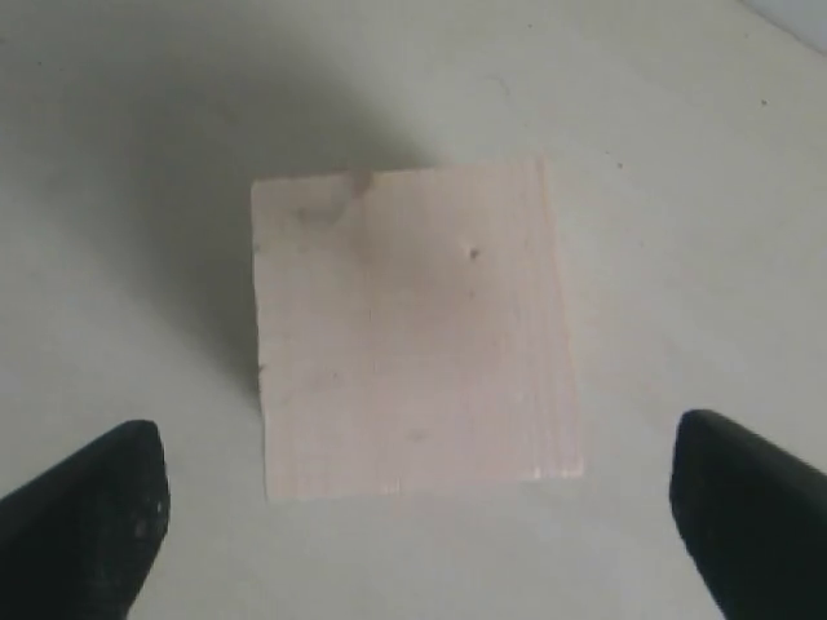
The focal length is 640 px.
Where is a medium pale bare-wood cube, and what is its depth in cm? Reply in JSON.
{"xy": [415, 349], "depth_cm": 17.2}
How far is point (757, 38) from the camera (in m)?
0.27
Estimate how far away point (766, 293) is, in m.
0.26
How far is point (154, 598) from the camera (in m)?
0.23
